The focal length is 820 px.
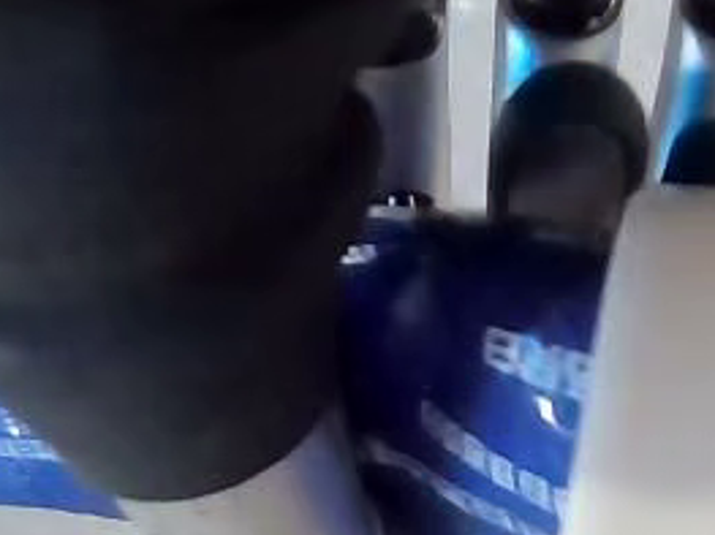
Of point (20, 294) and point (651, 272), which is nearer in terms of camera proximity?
point (20, 294)

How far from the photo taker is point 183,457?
72 millimetres

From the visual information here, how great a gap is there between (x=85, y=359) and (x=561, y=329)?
51mm

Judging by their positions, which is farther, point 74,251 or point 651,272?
point 651,272

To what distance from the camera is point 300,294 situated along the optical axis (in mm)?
69

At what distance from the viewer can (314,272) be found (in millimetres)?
69

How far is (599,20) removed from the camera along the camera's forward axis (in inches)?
4.91

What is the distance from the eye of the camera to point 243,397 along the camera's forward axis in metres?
0.069

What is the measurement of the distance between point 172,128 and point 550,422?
53 mm

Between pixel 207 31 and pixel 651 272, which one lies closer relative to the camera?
pixel 207 31

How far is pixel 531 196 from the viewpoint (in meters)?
0.105

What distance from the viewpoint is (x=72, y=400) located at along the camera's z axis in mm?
65

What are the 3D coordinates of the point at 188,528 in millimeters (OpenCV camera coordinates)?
(-17, 26, 80)

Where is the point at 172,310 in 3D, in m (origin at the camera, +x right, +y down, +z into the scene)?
(-0.013, 0.003, 0.061)

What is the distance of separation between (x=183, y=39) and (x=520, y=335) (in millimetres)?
53

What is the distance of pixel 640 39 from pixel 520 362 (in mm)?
276

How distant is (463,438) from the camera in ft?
0.300

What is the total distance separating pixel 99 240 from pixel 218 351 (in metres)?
0.013

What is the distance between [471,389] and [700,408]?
0.027m

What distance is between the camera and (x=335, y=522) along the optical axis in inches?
3.53

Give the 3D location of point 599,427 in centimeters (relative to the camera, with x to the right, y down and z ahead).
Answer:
(2.2, 1.5, 7.3)
